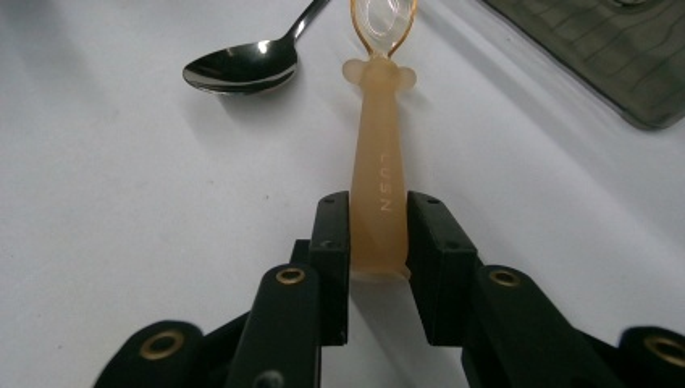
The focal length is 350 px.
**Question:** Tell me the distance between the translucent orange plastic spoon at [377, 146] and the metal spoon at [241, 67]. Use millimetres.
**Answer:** approximately 72 mm

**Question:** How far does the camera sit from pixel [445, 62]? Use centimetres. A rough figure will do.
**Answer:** approximately 15 cm

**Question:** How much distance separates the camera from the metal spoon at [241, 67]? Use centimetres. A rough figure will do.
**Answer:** approximately 14 cm

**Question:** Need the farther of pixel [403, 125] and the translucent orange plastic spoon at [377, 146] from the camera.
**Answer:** pixel [403, 125]

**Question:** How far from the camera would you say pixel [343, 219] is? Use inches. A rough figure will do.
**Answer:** approximately 3 in

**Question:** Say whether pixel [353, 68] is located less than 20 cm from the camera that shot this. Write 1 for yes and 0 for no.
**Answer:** 1

